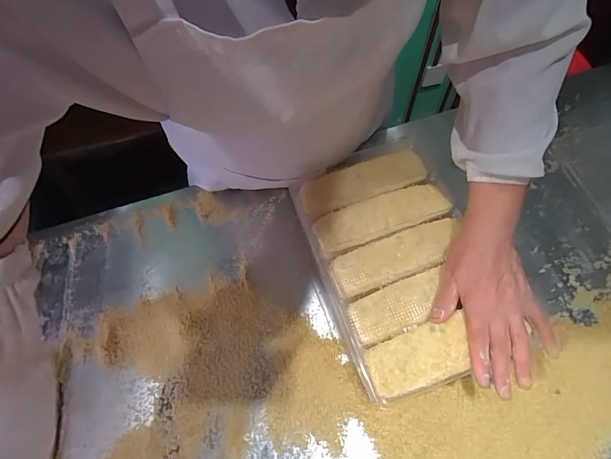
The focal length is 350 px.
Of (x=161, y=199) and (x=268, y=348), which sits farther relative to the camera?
(x=161, y=199)

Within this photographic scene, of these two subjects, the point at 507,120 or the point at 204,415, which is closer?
the point at 507,120

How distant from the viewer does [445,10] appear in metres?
0.36

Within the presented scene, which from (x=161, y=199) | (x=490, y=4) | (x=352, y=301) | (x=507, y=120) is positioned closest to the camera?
(x=490, y=4)

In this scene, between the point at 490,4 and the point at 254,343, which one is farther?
the point at 254,343

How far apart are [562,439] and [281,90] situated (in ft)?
1.72

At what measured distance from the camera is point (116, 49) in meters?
0.21

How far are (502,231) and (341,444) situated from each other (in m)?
0.33

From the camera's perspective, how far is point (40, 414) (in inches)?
10.62

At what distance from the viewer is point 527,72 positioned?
34.9 centimetres

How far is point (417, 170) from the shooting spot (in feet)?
1.70

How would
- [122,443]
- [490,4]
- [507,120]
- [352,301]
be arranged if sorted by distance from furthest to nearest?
[122,443]
[352,301]
[507,120]
[490,4]

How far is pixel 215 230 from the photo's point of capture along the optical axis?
2.004 ft

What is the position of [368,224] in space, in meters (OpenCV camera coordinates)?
(0.085, -0.007, 0.479)

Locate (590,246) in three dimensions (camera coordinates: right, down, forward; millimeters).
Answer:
(451, 27, 562)

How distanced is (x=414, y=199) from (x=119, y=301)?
48.2 centimetres

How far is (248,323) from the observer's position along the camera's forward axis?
530mm

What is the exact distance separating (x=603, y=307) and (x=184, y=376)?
612 mm

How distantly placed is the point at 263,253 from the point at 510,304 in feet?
1.16

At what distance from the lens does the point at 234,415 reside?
0.48 m

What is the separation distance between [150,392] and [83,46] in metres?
0.46

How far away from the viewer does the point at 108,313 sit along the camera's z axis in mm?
558

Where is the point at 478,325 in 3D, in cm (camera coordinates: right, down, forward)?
(18.8, 10.5, 38.7)
